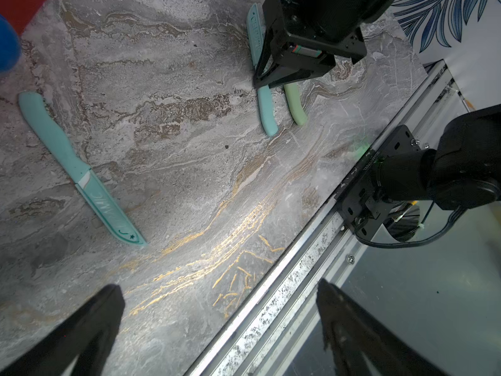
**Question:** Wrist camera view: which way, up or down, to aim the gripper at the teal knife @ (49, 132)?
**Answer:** up

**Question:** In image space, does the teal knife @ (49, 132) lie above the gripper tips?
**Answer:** Yes.

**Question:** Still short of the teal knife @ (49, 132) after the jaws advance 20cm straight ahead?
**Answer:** No.

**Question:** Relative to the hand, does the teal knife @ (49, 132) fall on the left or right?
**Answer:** left

